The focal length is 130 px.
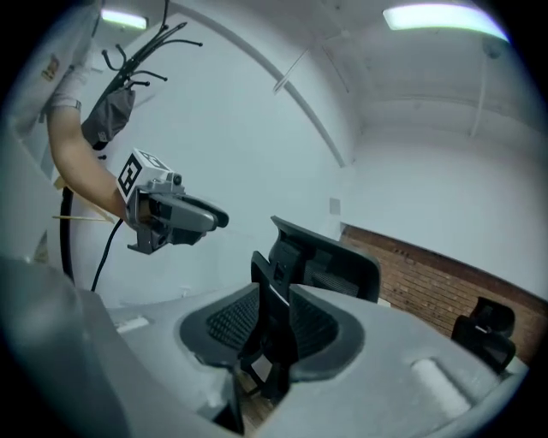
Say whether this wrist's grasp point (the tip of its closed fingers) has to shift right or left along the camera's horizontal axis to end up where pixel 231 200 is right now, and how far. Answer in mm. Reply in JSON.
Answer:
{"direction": "left", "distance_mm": 300}

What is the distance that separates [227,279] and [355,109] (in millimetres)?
2927

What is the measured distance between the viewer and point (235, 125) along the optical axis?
0.76m

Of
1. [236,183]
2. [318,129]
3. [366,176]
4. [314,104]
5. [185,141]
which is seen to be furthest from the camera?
[366,176]

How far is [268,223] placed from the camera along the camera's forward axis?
1.14 metres

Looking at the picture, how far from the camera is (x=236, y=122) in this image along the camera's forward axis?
757 mm

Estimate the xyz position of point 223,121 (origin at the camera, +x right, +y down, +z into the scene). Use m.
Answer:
(-0.337, -0.639, 0.708)

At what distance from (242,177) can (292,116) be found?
75.6cm

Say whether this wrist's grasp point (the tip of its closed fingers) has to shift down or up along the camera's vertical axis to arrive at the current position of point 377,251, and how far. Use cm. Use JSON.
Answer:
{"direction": "down", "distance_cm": 36.3}

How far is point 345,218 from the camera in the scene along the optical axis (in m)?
1.66

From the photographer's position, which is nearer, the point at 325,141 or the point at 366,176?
the point at 325,141

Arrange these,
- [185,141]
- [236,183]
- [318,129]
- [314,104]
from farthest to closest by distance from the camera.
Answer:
[318,129] > [314,104] > [236,183] > [185,141]

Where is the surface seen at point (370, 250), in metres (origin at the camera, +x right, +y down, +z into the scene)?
(1.240, 0.414, 1.440)

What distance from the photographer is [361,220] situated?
151.3 cm

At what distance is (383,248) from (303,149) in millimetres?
1522

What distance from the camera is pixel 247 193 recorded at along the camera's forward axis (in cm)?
94.9

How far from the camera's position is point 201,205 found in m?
0.22

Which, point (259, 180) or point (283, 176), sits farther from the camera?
point (283, 176)

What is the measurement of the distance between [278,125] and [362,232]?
164.8cm

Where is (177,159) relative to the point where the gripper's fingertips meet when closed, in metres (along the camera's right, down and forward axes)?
(-0.563, -0.399, 0.510)

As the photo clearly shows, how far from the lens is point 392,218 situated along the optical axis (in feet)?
4.12

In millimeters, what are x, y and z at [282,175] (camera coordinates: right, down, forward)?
(63, -376, 1106)

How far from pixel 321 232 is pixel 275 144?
129.5 centimetres

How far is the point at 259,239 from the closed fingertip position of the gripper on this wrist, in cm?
103.1

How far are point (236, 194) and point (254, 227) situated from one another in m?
0.32

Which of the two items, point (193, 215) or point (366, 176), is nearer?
point (193, 215)

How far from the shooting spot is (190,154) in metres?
0.65
